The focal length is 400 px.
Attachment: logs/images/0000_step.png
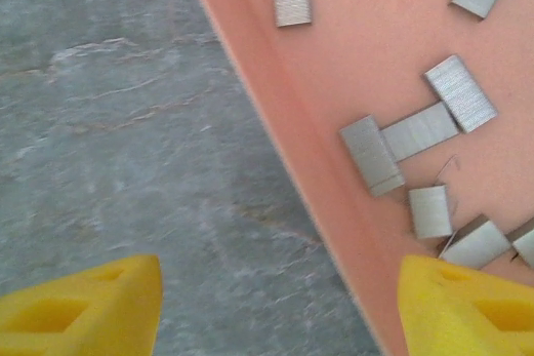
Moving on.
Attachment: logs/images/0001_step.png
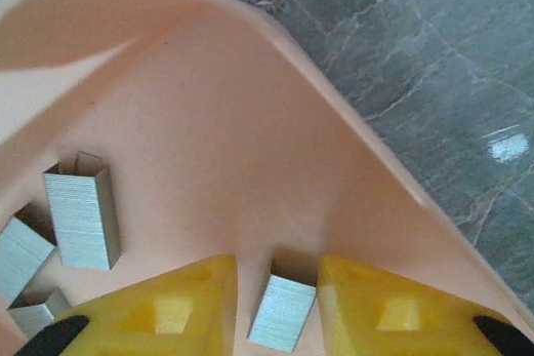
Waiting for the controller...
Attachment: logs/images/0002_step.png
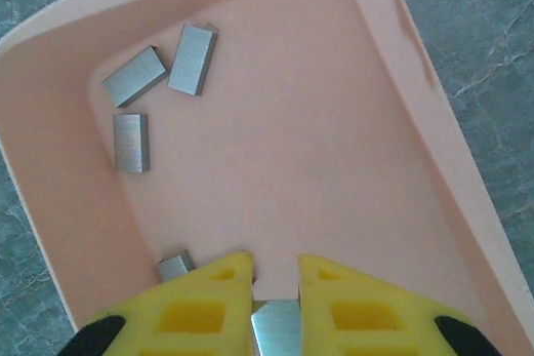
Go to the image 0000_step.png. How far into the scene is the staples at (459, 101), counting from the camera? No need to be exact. 13cm.
